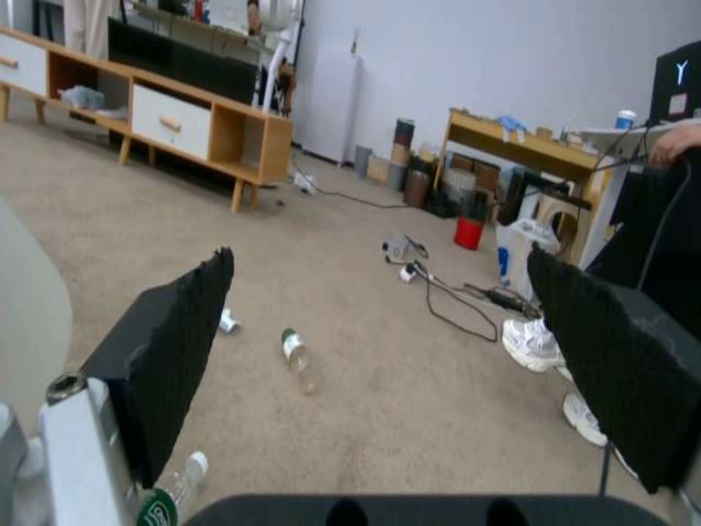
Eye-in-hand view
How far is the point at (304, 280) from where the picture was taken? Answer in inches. It's about 53.6 in away.
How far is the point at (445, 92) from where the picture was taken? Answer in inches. It's about 173.3 in away.
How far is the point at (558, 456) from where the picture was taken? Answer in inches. It's about 35.7 in away.
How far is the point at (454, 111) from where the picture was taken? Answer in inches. It's about 138.0 in away.
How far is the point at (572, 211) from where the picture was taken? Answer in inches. It's about 91.6 in away.
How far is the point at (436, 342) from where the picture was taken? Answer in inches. It's about 48.8 in away.
